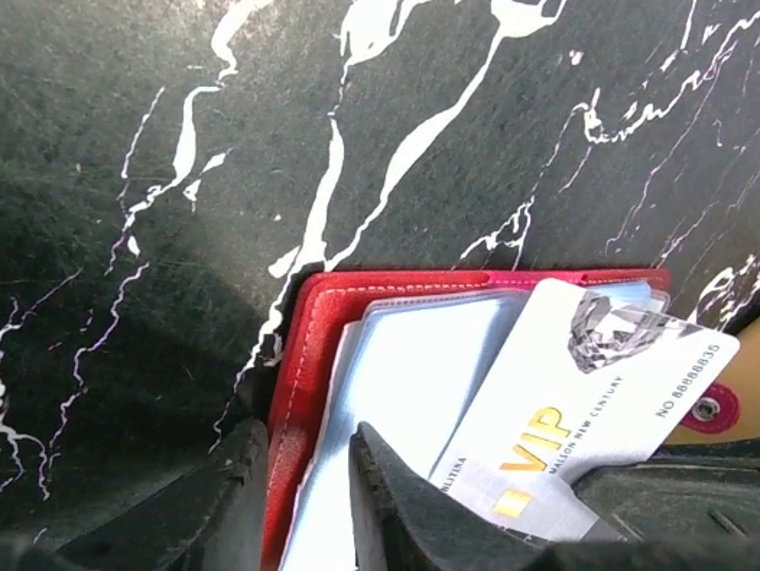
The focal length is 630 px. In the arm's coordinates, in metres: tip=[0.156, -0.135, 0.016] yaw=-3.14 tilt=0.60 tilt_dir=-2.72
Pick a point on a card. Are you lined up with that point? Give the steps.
Card: at (580, 382)
Going straight down, the gripper lands at: (299, 422)
Error right in the image ≈ 0.074 m
Error up in the image ≈ -0.003 m
Image right, in the arm's axes = (cos(yaw), sin(yaw)) = (cos(-3.14), sin(-3.14)) = (-1.000, -0.002)
Image up, in the arm's axes = (-sin(yaw), cos(yaw)) = (0.002, -1.000)
Move = error right * image right + error up * image up = 0.074 * (-1.000, -0.002) + (-0.003) * (0.002, -1.000) = (-0.074, 0.003) m
Goal = tip + move = (0.156, -0.135) + (-0.074, 0.003) = (0.082, -0.132) m
Distance to move = sqrt((-0.074)^2 + 0.003^2) = 0.074 m
Lined up (within 0.02 m)? 0.074 >= 0.02, so no
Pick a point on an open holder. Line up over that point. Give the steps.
Open holder: at (320, 310)
Going straight down, the gripper lands at: (299, 422)
Error right in the image ≈ 0.007 m
Error up in the image ≈ 0.029 m
Image right, in the arm's axes = (cos(yaw), sin(yaw)) = (cos(-3.14), sin(-3.14)) = (-1.000, -0.002)
Image up, in the arm's axes = (-sin(yaw), cos(yaw)) = (0.002, -1.000)
Move = error right * image right + error up * image up = 0.007 * (-1.000, -0.002) + 0.029 * (0.002, -1.000) = (-0.007, -0.029) m
Goal = tip + move = (0.156, -0.135) + (-0.007, -0.029) = (0.149, -0.164) m
Distance to move = sqrt((-0.007)^2 + (-0.029)^2) = 0.030 m
Lined up already (within 0.02 m)? 0.030 >= 0.02, so no
